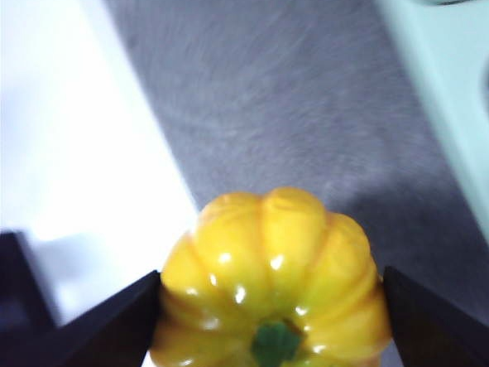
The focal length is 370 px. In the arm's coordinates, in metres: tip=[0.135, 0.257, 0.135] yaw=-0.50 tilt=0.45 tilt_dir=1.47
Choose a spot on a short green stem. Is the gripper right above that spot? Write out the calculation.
Short green stem: at (272, 346)
Where the gripper would land: (274, 281)
Gap right in the picture: about 0.004 m
Gap up in the picture: about -0.013 m
Picture right, in the arm's axes = (cos(yaw), sin(yaw)) = (cos(-0.50), sin(-0.50)) = (0.878, -0.479)
Picture up, in the arm's axes = (-sin(yaw), cos(yaw)) = (0.479, 0.878)
Move = gap right * picture right + gap up * picture up = 0.004 * (0.878, -0.479) + (-0.013) * (0.479, 0.878) = (-0.003, -0.013) m
New position = tip + move = (0.135, 0.257) + (-0.003, -0.013) = (0.132, 0.244) m
Length of the move = sqrt((-0.003)^2 + (-0.013)^2) = 0.013 m
Lined up (within 0.02 m)? 0.013 < 0.02, so yes
